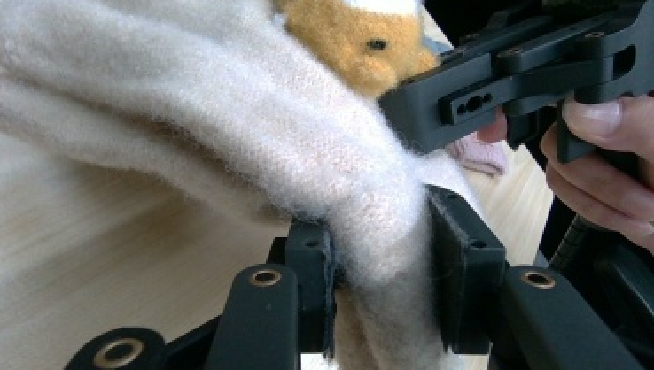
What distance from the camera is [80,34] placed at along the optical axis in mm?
88

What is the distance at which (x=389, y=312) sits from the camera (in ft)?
0.28

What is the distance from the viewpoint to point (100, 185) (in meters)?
0.15

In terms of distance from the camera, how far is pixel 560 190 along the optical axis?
0.566 ft

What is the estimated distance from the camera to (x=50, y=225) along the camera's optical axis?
0.454ft

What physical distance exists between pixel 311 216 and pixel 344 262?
13 millimetres

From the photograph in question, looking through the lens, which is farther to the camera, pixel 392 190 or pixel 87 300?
pixel 87 300

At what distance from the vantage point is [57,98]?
0.09 meters

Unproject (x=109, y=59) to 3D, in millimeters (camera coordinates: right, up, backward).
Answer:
(-48, 28, -87)

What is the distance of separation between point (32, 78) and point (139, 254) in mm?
79

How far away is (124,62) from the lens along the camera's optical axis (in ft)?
0.28

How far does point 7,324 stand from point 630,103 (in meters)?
0.21

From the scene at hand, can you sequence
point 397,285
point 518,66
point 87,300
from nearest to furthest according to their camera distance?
point 397,285 → point 518,66 → point 87,300

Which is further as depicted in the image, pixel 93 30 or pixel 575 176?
pixel 575 176

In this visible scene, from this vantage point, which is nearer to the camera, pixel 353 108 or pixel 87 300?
pixel 353 108

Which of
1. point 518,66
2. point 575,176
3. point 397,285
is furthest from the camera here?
point 575,176

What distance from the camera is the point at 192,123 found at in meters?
0.08

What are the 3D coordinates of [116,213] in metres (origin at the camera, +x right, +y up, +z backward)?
(-0.082, -0.011, -0.152)

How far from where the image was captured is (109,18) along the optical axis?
8.9cm

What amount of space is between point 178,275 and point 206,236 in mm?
21

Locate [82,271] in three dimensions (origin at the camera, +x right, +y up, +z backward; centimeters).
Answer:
(-8.6, -3.1, -13.8)

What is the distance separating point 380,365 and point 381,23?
0.08 meters

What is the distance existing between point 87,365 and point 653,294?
448 millimetres
